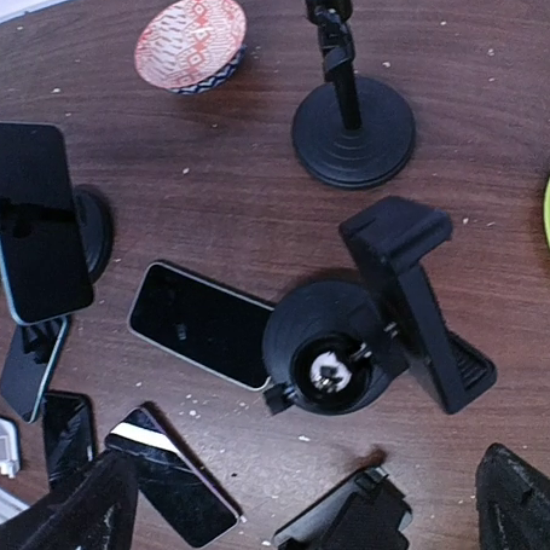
If the wrist turned the camera away from the patterned bowl seen at (190, 48), would it be turning left or right?
[A] left [B] right
B
Suppose the lens faces north horizontally: is the patterned bowl seen at (190, 48) more to the east or west of the image centre?
[A] west [B] east
A
Which side edge of the image, right or left, would the dark phone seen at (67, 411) reach first if pushed sideways along the shortest route out?
[A] left [B] right
A
If this image were displayed mirrored, would the dark phone show up on the left or right half?
[A] right [B] left
A
